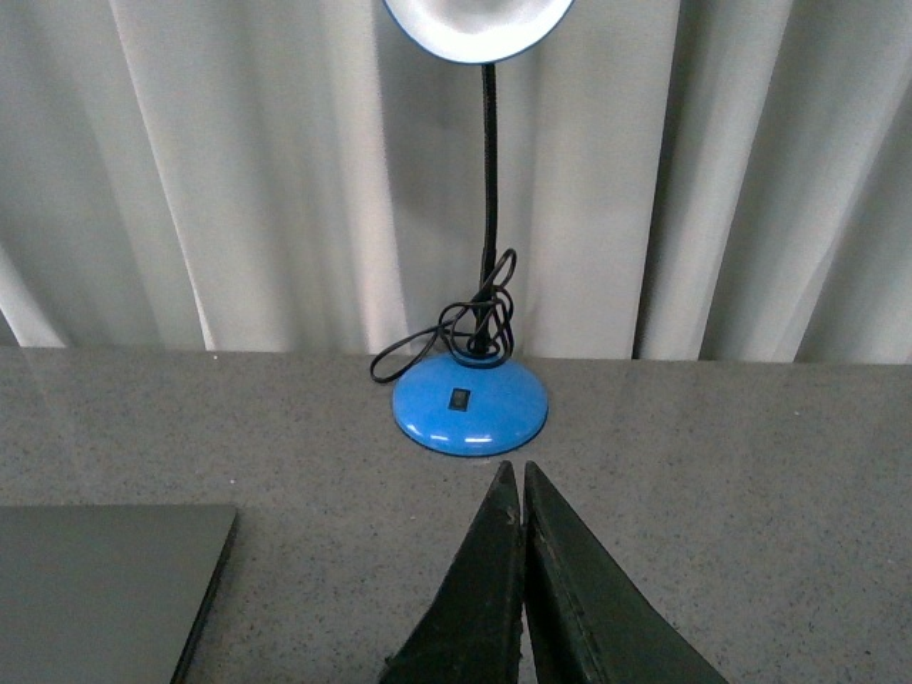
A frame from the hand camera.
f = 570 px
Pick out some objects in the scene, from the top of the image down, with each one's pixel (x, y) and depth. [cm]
1. white curtain: [686, 180], 49.1 cm
2. blue desk lamp: [465, 395], 47.9 cm

